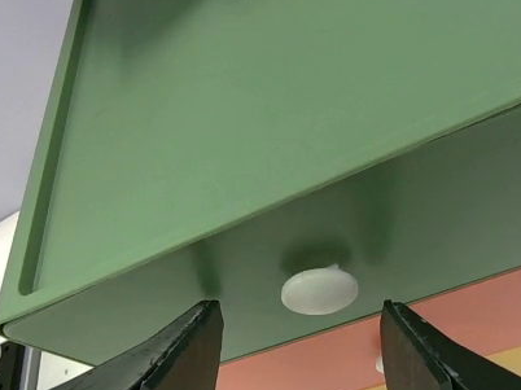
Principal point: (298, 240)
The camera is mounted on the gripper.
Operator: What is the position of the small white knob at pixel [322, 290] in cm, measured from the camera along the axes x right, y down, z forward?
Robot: (0.6, 1.4, 14.2)
